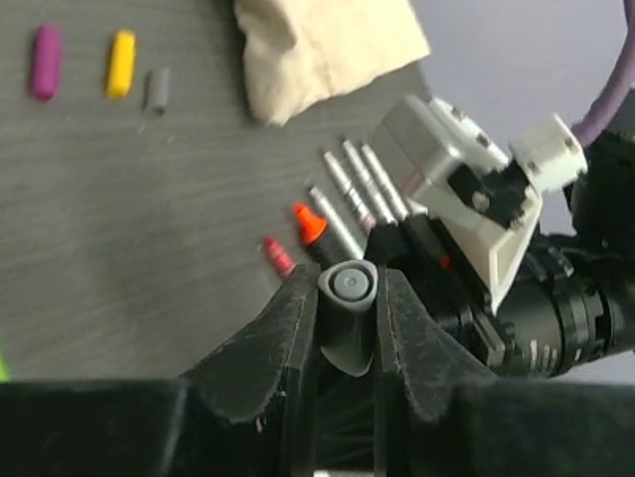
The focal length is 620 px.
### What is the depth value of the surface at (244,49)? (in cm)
about 44.9cm

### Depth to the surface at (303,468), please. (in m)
about 0.102m

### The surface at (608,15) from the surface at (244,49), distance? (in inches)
about 17.2in

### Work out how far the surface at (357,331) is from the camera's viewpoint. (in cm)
about 12.8cm

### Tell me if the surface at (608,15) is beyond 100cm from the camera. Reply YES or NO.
NO

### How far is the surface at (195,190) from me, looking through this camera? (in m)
about 0.394m

